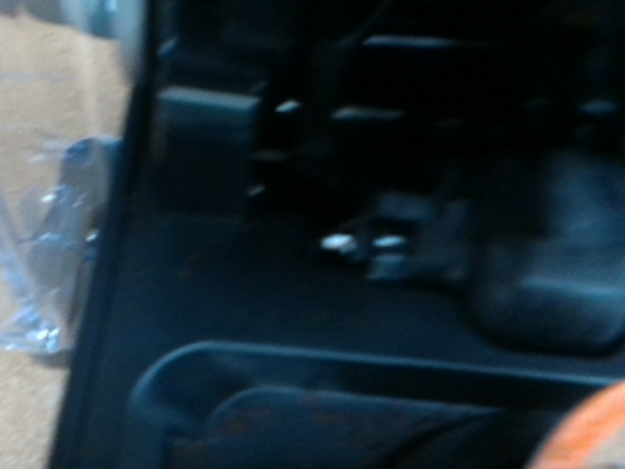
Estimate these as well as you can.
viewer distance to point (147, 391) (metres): 0.08
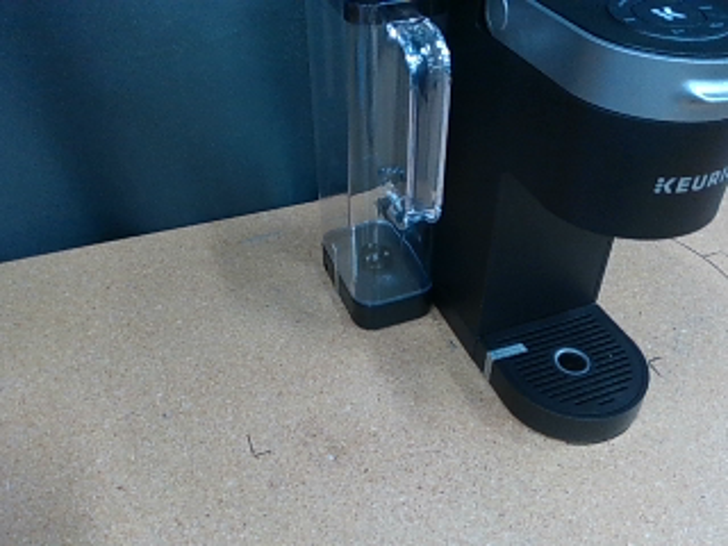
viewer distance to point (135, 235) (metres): 0.74
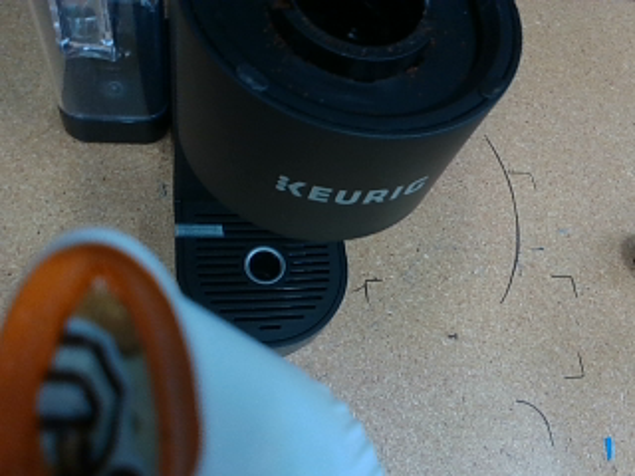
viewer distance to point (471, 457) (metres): 0.42
